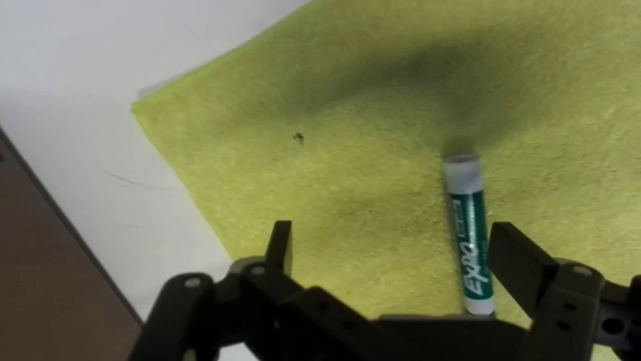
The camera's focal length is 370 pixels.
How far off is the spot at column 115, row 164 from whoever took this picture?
22.5 centimeters
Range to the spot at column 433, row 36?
18.2 centimeters
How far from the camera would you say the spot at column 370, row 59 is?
18.9 centimeters
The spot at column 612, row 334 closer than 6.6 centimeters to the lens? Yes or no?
no
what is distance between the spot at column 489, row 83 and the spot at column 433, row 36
3.7 centimeters
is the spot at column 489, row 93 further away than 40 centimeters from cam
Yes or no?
no
